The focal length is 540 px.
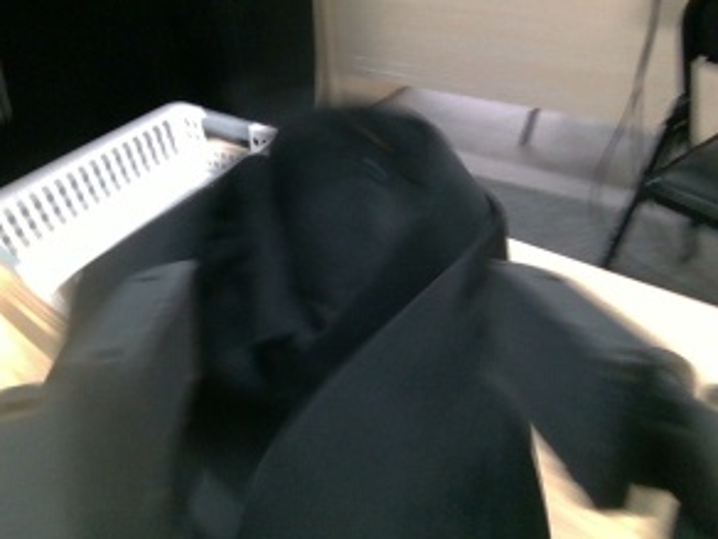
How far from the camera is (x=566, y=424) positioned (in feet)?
0.262

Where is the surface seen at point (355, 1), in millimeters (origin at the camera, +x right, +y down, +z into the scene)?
(-15, -855, 1702)

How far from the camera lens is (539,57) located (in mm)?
1478

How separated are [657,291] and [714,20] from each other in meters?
0.590

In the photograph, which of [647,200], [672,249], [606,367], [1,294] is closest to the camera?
[606,367]

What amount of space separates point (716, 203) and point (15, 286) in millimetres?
990

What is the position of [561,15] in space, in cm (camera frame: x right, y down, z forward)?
(49.6, -62.7, 137.7)

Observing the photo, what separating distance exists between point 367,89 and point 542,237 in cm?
83.6

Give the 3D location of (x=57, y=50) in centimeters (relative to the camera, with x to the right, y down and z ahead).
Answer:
(-59.6, -43.5, 98.8)

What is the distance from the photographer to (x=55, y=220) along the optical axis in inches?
20.13

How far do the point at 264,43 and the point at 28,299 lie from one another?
117.4 cm

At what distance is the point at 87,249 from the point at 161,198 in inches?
4.10

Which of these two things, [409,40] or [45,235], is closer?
[45,235]

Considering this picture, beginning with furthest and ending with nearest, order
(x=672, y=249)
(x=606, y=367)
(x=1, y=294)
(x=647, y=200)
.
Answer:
(x=672, y=249), (x=647, y=200), (x=1, y=294), (x=606, y=367)

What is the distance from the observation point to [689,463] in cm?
6.5

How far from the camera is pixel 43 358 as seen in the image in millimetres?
411

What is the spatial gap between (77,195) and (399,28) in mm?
1399

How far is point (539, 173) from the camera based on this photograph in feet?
5.696

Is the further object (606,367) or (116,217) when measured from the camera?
(116,217)

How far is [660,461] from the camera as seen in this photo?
0.071 m

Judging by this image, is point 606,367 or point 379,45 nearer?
point 606,367

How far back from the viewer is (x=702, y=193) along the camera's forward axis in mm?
919

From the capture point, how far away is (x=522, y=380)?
0.297 ft
